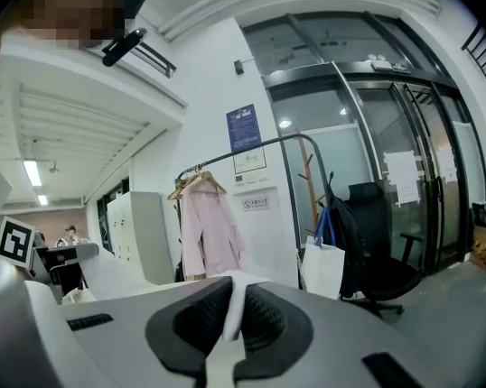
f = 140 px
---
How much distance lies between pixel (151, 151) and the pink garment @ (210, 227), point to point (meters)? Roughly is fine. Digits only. 1.8
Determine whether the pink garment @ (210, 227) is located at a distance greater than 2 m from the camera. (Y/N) N
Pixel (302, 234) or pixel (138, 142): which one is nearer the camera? pixel (302, 234)
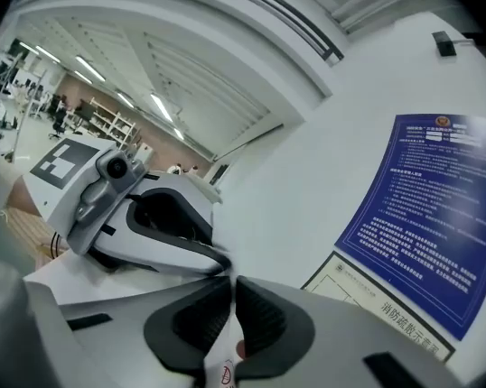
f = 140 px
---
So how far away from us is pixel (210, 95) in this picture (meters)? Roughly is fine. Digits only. 1.8
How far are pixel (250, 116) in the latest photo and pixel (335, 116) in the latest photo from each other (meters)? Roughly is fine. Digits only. 1.4
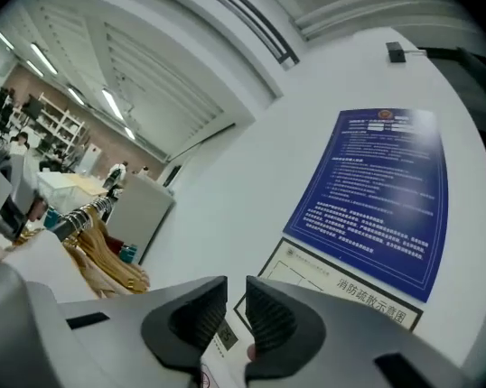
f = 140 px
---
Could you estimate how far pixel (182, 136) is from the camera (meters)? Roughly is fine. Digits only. 2.7
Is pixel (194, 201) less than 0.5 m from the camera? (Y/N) N
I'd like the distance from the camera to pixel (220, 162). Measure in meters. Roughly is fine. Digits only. 0.9
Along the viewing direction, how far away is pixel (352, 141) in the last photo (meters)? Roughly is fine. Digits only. 0.3
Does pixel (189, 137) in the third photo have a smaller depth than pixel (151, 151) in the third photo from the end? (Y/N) N
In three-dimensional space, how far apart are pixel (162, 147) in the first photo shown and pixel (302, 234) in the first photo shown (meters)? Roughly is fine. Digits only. 2.1
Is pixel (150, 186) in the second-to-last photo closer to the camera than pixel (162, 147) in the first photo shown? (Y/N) Y
